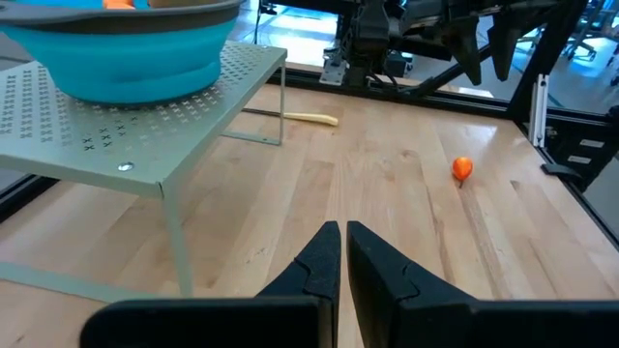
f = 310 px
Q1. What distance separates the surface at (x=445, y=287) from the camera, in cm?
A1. approx. 6 centimetres

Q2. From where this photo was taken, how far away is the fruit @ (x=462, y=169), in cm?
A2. approx. 48 centimetres

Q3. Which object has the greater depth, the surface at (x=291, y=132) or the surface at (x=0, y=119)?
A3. the surface at (x=291, y=132)

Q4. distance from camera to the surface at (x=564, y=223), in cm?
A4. approx. 43 centimetres

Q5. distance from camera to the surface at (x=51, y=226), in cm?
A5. approx. 34 centimetres

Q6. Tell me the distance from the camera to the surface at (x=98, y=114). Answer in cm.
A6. approx. 25 centimetres

